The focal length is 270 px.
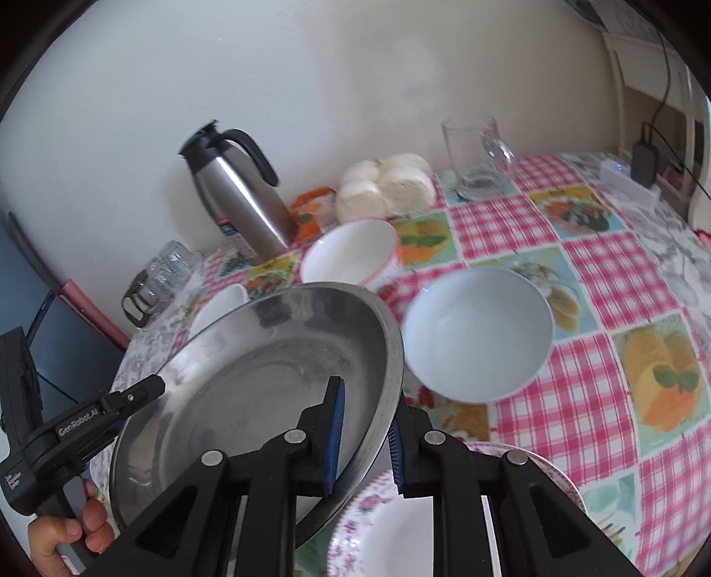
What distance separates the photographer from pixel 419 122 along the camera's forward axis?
40.8 centimetres

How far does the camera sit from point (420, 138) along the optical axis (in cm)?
43.4

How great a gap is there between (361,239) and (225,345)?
0.194 m

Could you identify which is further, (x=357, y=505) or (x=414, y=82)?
(x=414, y=82)

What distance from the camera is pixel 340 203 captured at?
372 mm

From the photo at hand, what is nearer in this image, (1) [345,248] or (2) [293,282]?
(1) [345,248]

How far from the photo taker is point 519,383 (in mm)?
151

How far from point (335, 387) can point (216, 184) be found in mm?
424

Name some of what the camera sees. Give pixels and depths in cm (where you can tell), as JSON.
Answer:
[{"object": "large steel plate", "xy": [249, 391], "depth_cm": 18.5}, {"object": "glass mug", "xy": [478, 155]}, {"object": "bag", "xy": [386, 187], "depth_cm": 34.9}, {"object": "white orange-rimmed bowl", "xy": [350, 253], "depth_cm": 33.1}, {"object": "pale blue bowl", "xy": [478, 333], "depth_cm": 20.8}, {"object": "floral plate", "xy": [381, 533], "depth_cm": 15.4}]

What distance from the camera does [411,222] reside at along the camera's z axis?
37.2 cm

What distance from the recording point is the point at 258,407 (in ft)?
0.565

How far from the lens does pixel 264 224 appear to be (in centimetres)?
43.9

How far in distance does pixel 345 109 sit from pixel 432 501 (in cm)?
57.3

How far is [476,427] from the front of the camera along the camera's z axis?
0.188 metres

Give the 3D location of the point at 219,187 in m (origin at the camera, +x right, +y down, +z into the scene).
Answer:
(-0.233, -0.207, 0.373)

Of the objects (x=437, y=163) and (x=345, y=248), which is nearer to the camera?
(x=345, y=248)

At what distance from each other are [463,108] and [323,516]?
571mm

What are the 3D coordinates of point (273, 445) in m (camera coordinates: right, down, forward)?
(-0.026, 0.040, 0.073)
